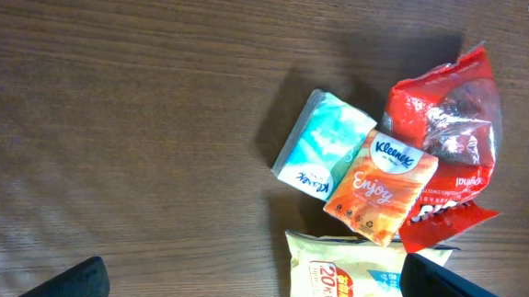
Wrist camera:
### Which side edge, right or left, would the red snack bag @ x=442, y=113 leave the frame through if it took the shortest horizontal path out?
Right.

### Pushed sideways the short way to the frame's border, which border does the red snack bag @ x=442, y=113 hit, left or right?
Right.

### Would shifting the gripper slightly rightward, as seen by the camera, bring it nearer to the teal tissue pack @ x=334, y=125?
Yes.

